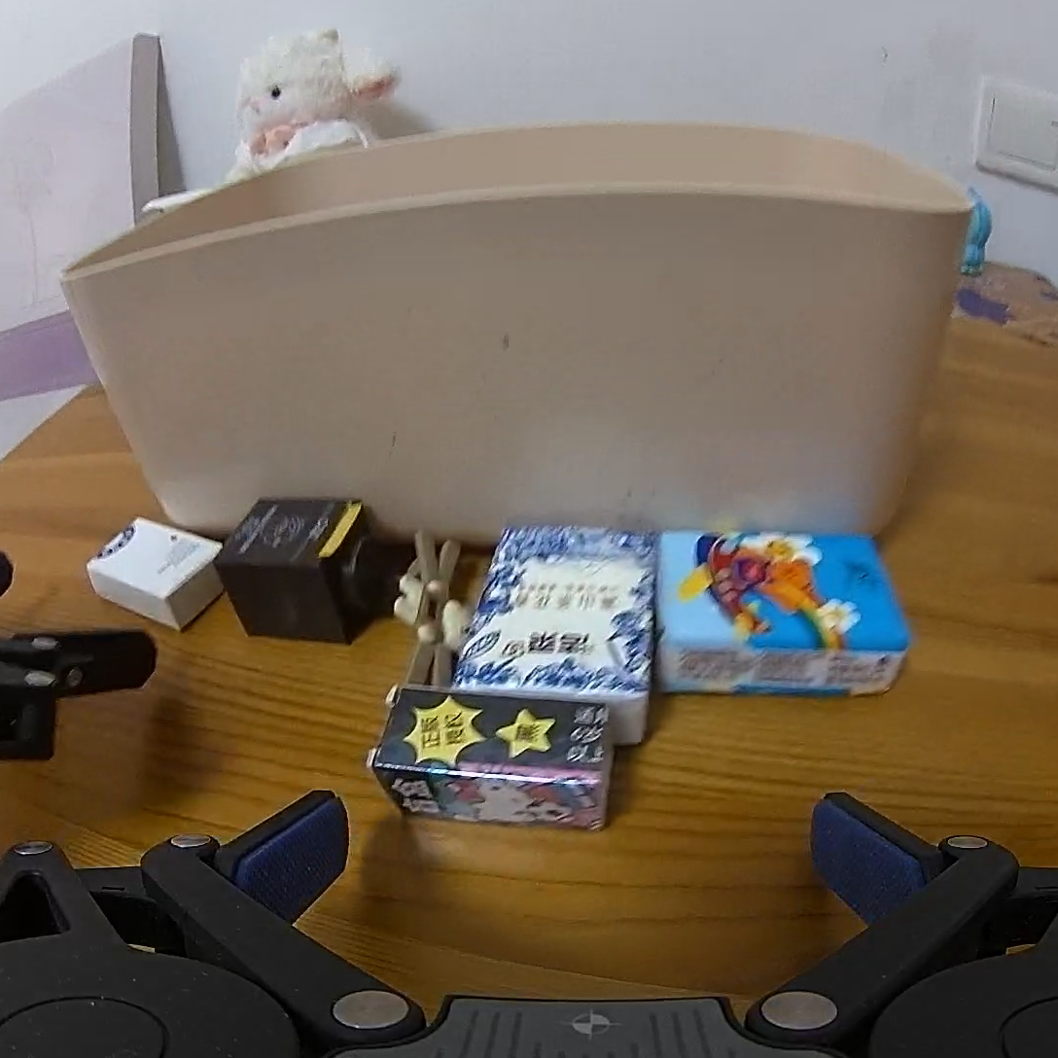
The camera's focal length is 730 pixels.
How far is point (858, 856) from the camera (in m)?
0.114
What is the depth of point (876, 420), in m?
0.182
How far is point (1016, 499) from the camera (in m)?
0.257
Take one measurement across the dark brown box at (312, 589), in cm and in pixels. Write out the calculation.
Real span ≈ 4.4 cm
Opposite edges: (308, 641), (319, 499)
Apparent span = √((319 - 308)² + (641 - 499)²) = 142 px
